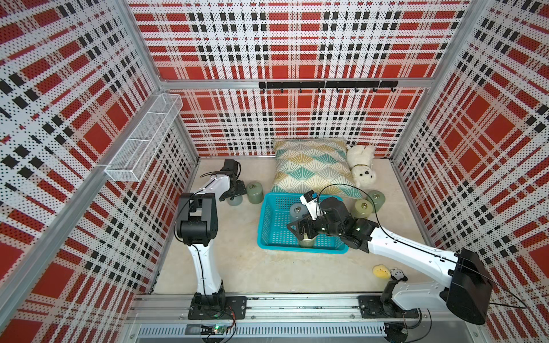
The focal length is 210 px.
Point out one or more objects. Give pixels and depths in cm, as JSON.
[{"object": "aluminium base rail", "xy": [259, 306], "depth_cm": 76.8}, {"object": "white plush bear", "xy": [360, 159], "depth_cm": 110.3}, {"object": "yellow plush toy", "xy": [380, 270], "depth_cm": 81.1}]
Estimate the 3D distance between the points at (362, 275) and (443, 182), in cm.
52.5
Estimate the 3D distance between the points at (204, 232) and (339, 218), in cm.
36.8
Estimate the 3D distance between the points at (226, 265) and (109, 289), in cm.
36.9
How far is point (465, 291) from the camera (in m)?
0.393
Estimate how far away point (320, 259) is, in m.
0.868
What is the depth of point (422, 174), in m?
1.032
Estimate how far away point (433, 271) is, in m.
0.443
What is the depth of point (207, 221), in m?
0.554
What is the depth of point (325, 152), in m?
1.030
